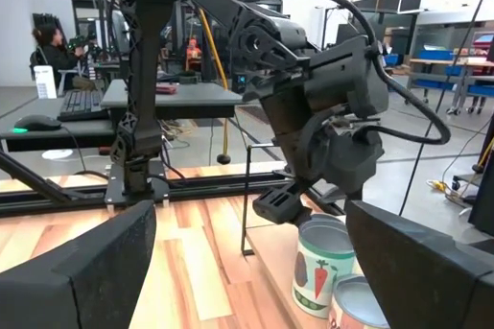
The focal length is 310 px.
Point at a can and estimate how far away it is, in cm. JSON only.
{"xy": [326, 252], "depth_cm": 30.5}
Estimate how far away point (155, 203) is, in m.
0.642
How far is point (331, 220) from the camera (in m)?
0.349
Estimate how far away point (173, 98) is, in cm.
101.9
